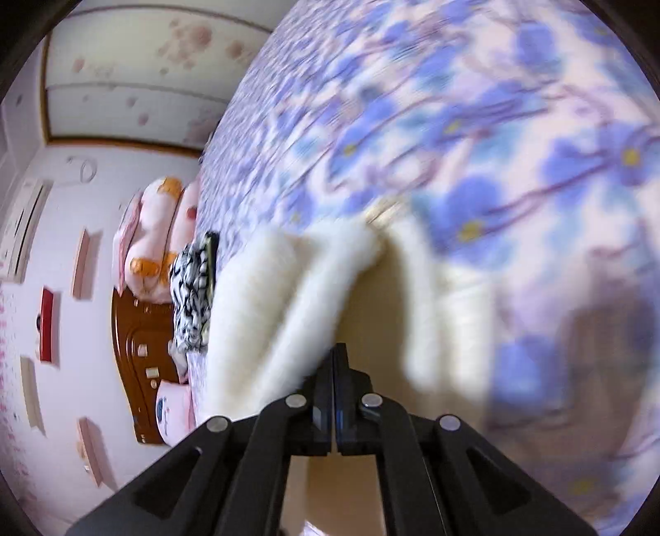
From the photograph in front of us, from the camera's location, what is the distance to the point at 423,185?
5.78 inches

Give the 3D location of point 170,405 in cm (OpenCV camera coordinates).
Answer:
(-84.5, 64.0, 102.6)

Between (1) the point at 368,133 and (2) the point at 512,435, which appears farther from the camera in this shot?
(1) the point at 368,133

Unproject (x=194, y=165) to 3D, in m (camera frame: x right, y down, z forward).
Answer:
(-1.302, -1.131, 1.989)

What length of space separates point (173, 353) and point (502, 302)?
1.41 m

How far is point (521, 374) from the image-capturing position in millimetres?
93

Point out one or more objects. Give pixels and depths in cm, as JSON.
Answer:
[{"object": "floral bedsheet", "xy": [515, 173], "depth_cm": 9.8}]

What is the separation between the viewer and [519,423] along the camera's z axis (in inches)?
3.47

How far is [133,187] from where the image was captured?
156.3 cm

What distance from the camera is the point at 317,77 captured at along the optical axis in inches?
10.73

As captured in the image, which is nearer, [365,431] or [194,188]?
[365,431]

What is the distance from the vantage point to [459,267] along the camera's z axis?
0.13m

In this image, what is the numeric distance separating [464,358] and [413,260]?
0.06 meters

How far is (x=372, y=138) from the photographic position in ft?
0.59

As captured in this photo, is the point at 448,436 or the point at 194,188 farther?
the point at 194,188

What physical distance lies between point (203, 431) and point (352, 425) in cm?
4.5

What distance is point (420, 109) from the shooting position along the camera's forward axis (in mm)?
144

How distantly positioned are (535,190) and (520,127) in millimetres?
40
